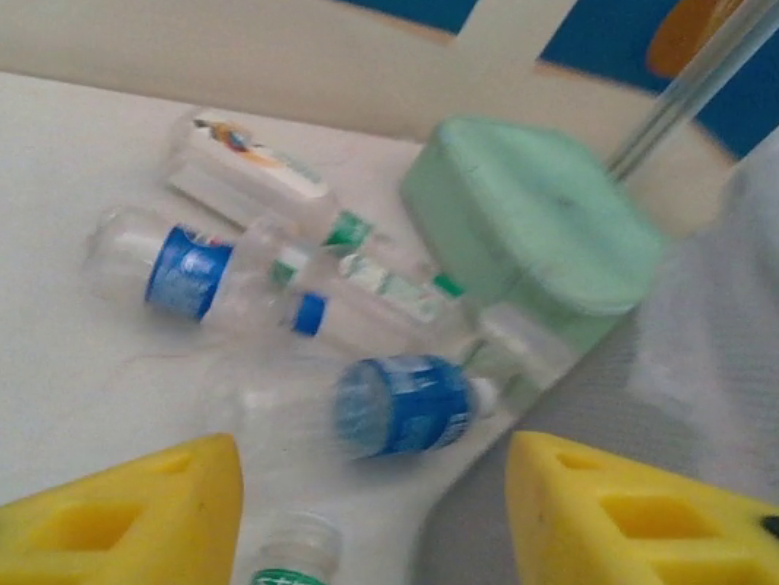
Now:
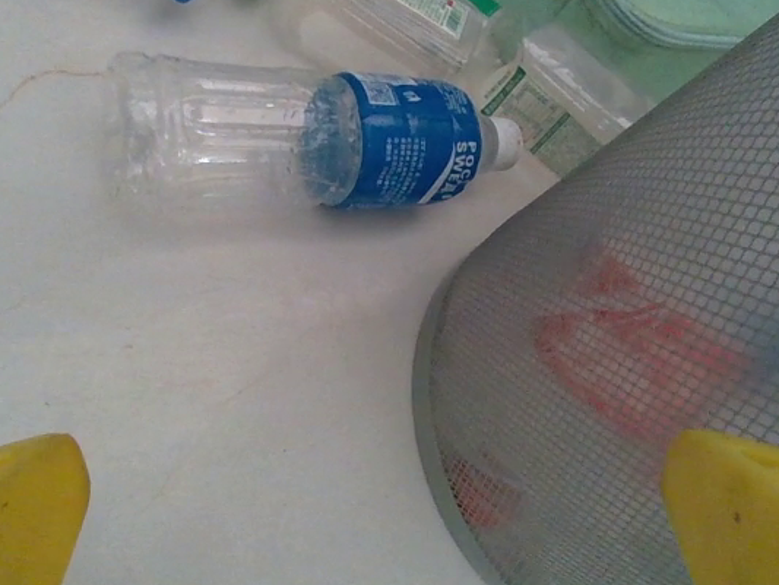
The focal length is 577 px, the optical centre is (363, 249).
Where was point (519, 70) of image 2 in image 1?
[481, 341]
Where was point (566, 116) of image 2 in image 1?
[519, 373]
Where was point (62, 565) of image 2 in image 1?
on the gripper
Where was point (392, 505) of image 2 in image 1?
out of view
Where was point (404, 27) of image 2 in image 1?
[389, 316]
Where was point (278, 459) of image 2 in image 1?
out of view
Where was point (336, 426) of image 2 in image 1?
out of view
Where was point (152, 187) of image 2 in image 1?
hidden
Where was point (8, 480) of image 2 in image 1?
on the gripper
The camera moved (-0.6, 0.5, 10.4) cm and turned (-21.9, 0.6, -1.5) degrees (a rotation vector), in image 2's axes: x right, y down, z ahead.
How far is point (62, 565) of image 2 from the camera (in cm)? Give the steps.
Match in image 1: it moves with the camera, so can't triangulate
Depth ≈ 8.8 cm
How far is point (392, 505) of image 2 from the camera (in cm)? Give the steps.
Match in image 1: out of view, so can't triangulate
Depth ≈ 24.8 cm
